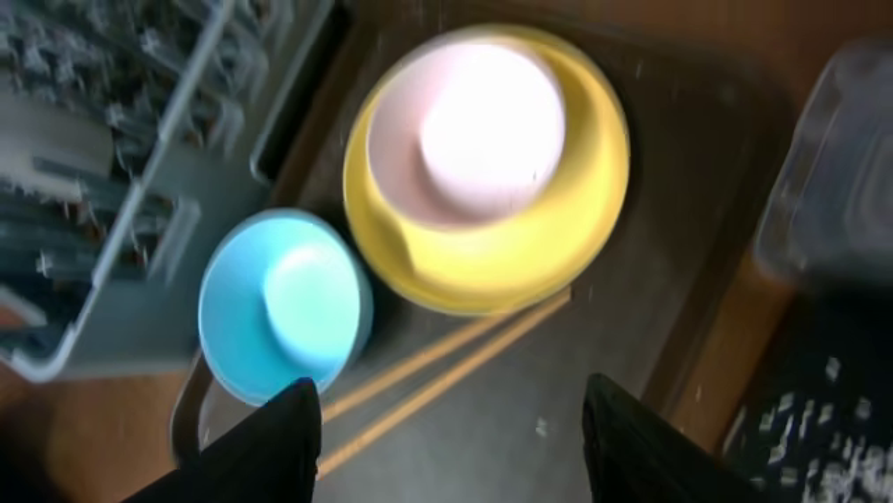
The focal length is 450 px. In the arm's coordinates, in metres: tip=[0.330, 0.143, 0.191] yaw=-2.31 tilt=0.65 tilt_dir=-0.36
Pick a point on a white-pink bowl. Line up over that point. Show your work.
White-pink bowl: at (480, 133)
Where the gripper would land: (530, 356)
Gap right in the picture ≈ -0.029 m
Gap up in the picture ≈ 0.147 m
Picture right, in the arm's axes = (cos(yaw), sin(yaw)) = (cos(-2.31), sin(-2.31)) = (-0.674, -0.739)
Picture up, in the arm's axes = (-sin(yaw), cos(yaw)) = (0.739, -0.674)
Move = gap right × picture right + gap up × picture up = -0.029 × (-0.674, -0.739) + 0.147 × (0.739, -0.674) = (0.128, -0.078) m
Goal = tip + move = (0.330, 0.143) + (0.128, -0.078) = (0.458, 0.065) m
Distance to move = √(0.128² + (-0.078)²) = 0.150 m
Lined up before the move (within 0.02 m)? 0.150 ≥ 0.02, so no
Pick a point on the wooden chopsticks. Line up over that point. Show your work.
Wooden chopsticks: at (447, 380)
Where the gripper would land: (530, 356)
Gap right in the picture ≈ -0.055 m
Gap up in the picture ≈ -0.017 m
Picture right, in the arm's axes = (cos(yaw), sin(yaw)) = (cos(-2.31), sin(-2.31)) = (-0.674, -0.739)
Picture up, in the arm's axes = (-sin(yaw), cos(yaw)) = (0.739, -0.674)
Move = gap right × picture right + gap up × picture up = -0.055 × (-0.674, -0.739) + (-0.017) × (0.739, -0.674) = (0.025, 0.052) m
Goal = tip + move = (0.330, 0.143) + (0.025, 0.052) = (0.355, 0.195) m
Distance to move = √(0.025² + 0.052²) = 0.058 m
Lined up before the move (within 0.02 m)? 0.058 ≥ 0.02, so no
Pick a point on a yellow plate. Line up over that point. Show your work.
Yellow plate: at (560, 239)
Where the gripper would land: (530, 356)
Gap right in the picture ≈ 0.021 m
Gap up in the picture ≈ 0.072 m
Picture right, in the arm's axes = (cos(yaw), sin(yaw)) = (cos(-2.31), sin(-2.31)) = (-0.674, -0.739)
Picture up, in the arm's axes = (-sin(yaw), cos(yaw)) = (0.739, -0.674)
Move = gap right × picture right + gap up × picture up = 0.021 × (-0.674, -0.739) + 0.072 × (0.739, -0.674) = (0.039, -0.064) m
Goal = tip + move = (0.330, 0.143) + (0.039, -0.064) = (0.369, 0.079) m
Distance to move = √(0.039² + (-0.064)²) = 0.075 m
Lined up before the move (within 0.02 m)? 0.075 ≥ 0.02, so no
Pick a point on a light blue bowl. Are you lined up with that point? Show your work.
Light blue bowl: at (279, 302)
Where the gripper would land: (530, 356)
Gap right in the picture ≈ -0.183 m
Gap up in the picture ≈ 0.035 m
Picture right, in the arm's axes = (cos(yaw), sin(yaw)) = (cos(-2.31), sin(-2.31)) = (-0.674, -0.739)
Picture up, in the arm's axes = (-sin(yaw), cos(yaw)) = (0.739, -0.674)
Move = gap right × picture right + gap up × picture up = -0.183 × (-0.674, -0.739) + 0.035 × (0.739, -0.674) = (0.149, 0.112) m
Goal = tip + move = (0.330, 0.143) + (0.149, 0.112) = (0.479, 0.255) m
Distance to move = √(0.149² + 0.112²) = 0.186 m
Lined up (within 0.02 m)? 0.186 ≥ 0.02, so no
